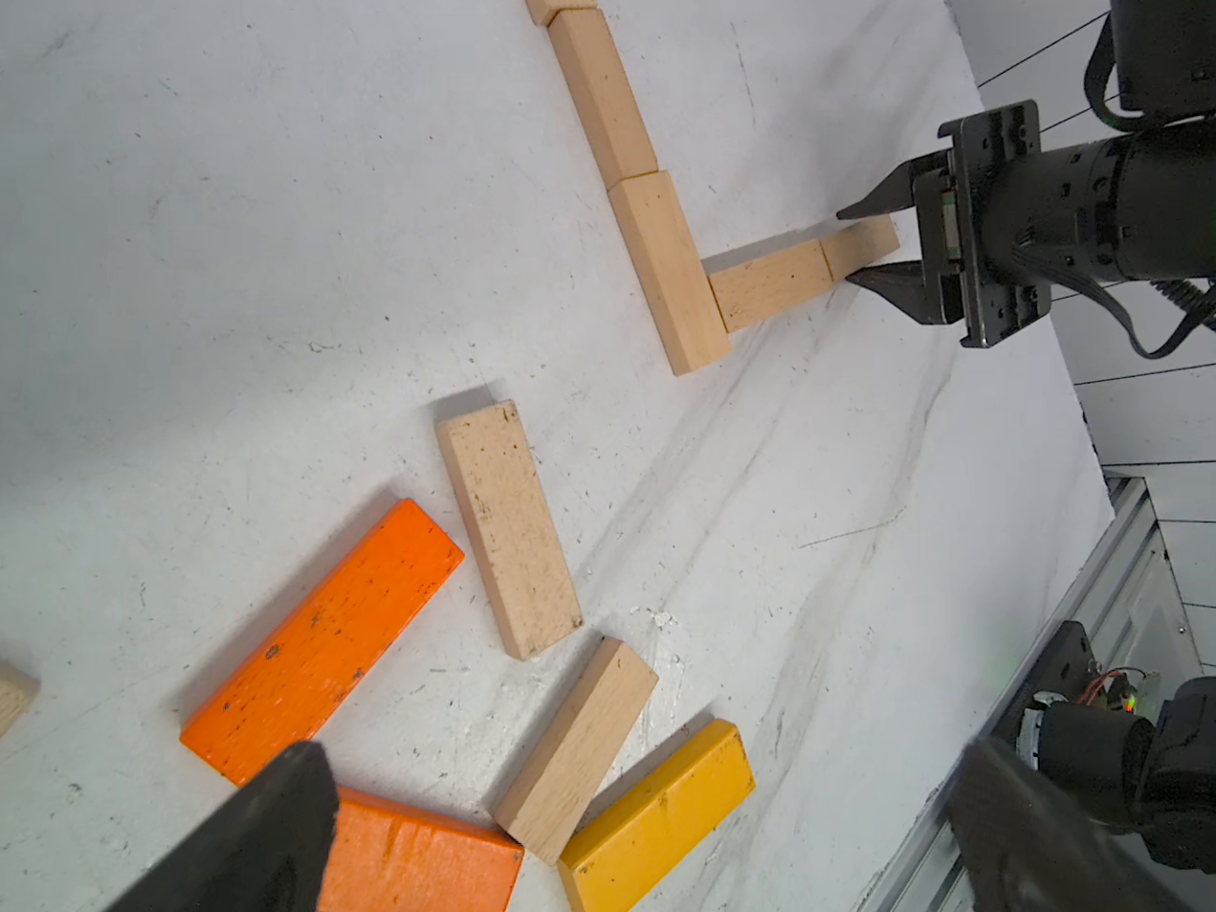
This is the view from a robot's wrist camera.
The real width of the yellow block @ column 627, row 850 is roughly 0.034 meters.
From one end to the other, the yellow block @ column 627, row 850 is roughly 0.091 meters.
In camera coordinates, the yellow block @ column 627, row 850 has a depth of 0.251 meters.
